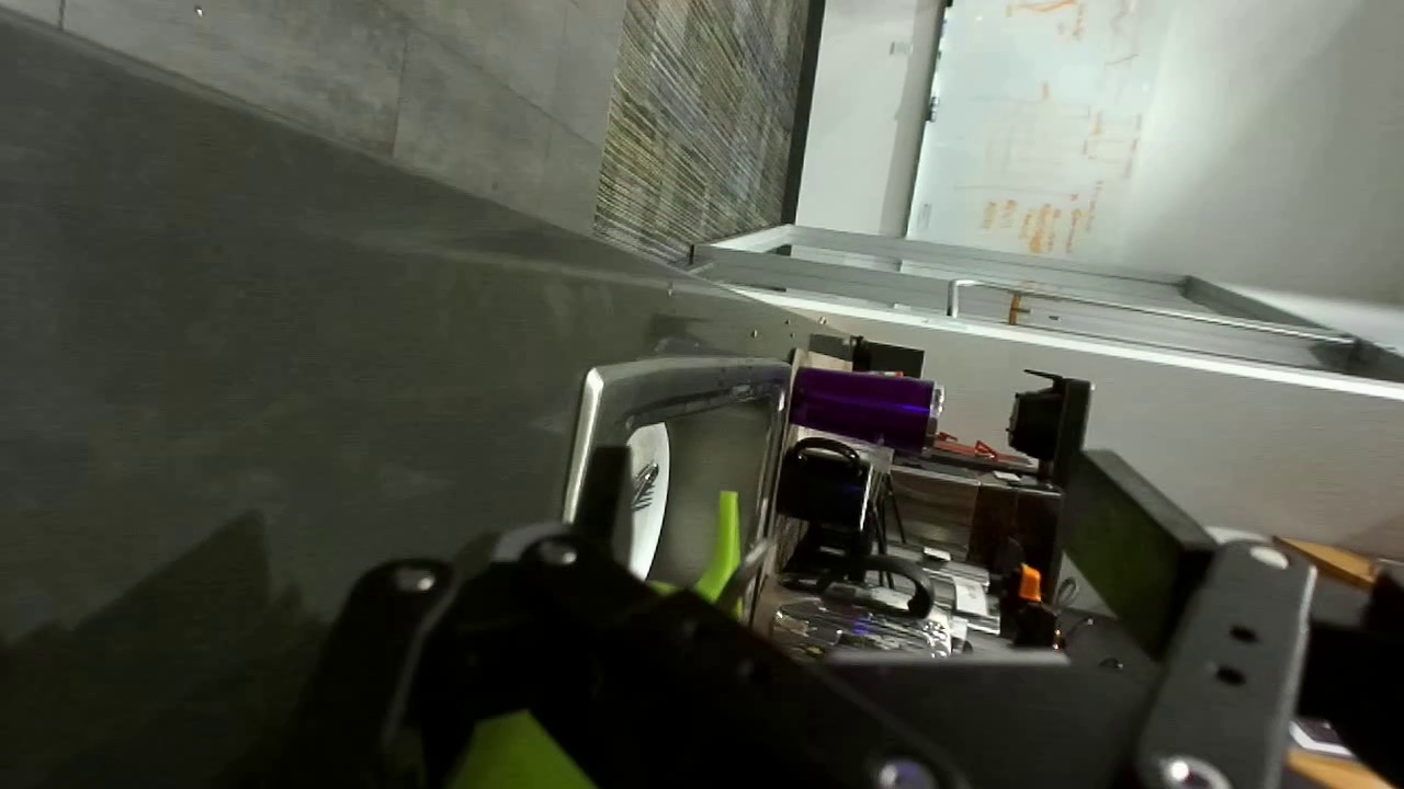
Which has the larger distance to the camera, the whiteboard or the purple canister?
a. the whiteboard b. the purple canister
a

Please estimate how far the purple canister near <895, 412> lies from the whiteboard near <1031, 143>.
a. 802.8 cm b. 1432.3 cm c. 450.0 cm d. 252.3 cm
c

